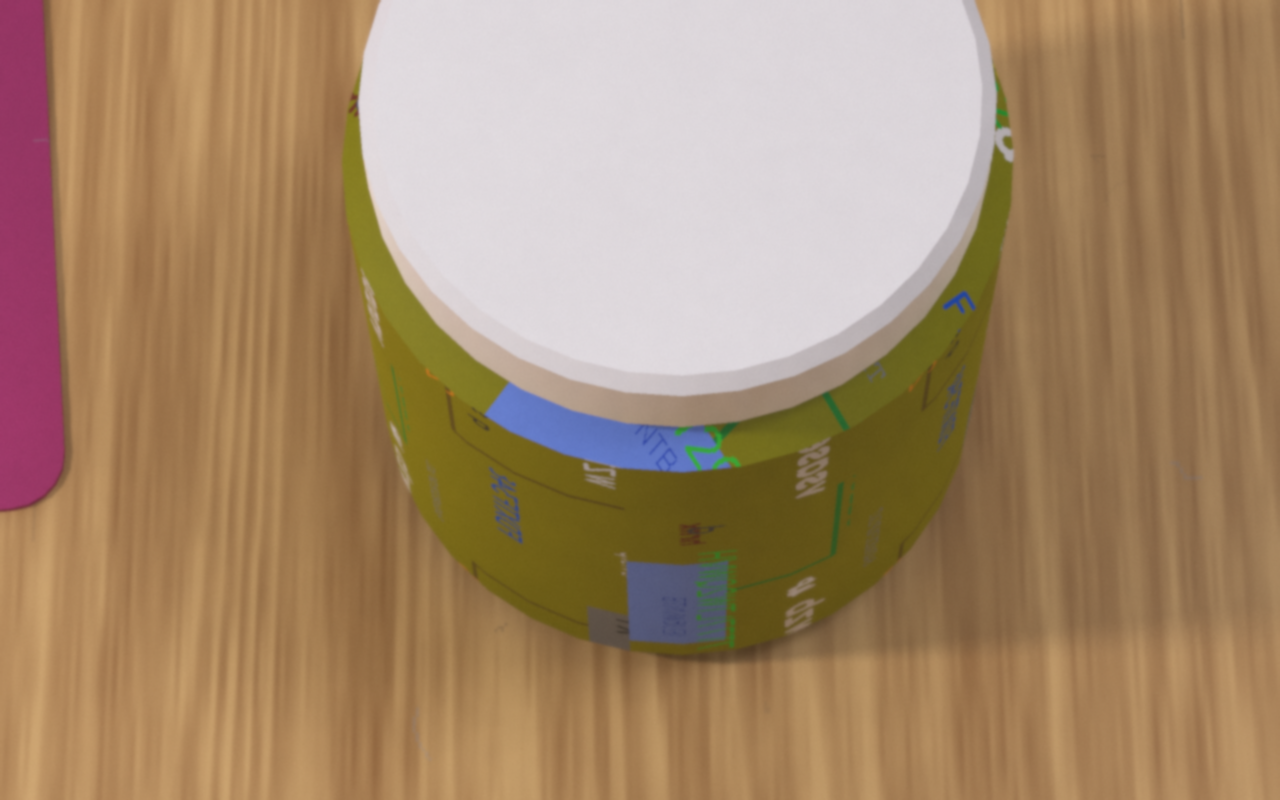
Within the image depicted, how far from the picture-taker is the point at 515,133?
0.51 metres

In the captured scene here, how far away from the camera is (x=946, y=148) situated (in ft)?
1.67

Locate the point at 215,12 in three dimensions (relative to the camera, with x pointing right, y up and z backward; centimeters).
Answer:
(-6.7, 6.2, -63.3)

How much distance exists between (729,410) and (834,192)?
0.03m

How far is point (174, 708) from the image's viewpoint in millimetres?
592

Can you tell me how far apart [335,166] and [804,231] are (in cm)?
13.8

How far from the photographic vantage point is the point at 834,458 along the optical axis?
0.53m

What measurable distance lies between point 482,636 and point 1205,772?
109mm

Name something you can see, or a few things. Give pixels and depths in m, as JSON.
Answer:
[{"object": "jar", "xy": [677, 294], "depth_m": 0.502}]

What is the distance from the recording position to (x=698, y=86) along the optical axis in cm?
51.2

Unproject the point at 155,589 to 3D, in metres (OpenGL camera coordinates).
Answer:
(-0.073, -0.028, -0.599)

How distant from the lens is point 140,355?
2.010 feet

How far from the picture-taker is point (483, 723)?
1.939ft

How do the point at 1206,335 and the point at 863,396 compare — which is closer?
the point at 863,396

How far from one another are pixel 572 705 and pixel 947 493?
0.07m

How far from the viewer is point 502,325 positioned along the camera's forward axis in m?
0.50

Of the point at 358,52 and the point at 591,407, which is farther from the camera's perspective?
the point at 358,52
